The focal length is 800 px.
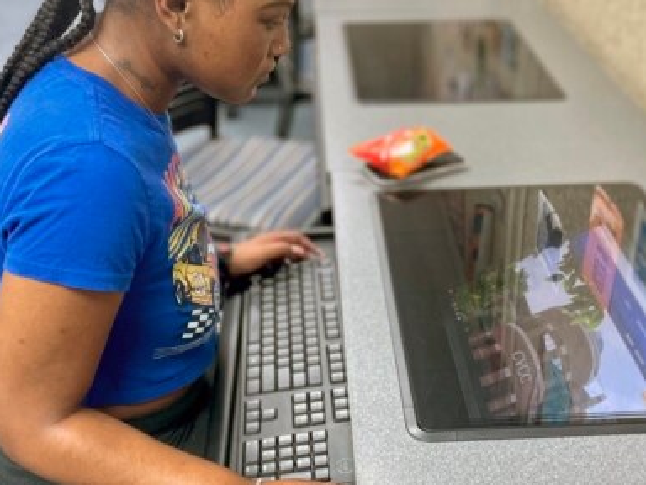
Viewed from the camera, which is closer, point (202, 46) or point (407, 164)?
point (202, 46)

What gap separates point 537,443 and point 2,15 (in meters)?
4.36

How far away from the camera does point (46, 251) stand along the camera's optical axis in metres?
0.65

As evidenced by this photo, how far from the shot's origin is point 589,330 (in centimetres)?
86

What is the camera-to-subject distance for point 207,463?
74 cm

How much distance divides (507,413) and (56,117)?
0.48 metres

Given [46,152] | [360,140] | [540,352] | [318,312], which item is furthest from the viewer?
[360,140]

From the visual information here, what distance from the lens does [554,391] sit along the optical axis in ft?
2.53

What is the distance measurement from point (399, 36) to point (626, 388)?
1114mm

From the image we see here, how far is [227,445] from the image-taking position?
2.85ft

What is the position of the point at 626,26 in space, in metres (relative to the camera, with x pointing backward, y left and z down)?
(-1.42, -0.55, -0.39)

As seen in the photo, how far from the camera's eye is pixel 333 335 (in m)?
0.98

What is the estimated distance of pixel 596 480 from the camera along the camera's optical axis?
2.20 ft

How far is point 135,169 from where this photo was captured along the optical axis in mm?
704

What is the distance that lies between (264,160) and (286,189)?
145 millimetres

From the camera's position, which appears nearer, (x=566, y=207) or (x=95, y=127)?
(x=95, y=127)

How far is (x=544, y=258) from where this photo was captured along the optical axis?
0.97 metres

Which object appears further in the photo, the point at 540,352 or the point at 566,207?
the point at 566,207

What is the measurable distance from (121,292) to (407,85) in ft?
3.02

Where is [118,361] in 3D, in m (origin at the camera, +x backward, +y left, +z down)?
(-0.83, 0.21, 0.12)

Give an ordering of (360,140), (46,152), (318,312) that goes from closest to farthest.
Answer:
(46,152), (318,312), (360,140)

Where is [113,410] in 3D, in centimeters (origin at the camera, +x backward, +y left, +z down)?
(-87, 22, 18)

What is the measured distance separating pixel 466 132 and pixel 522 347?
52 cm
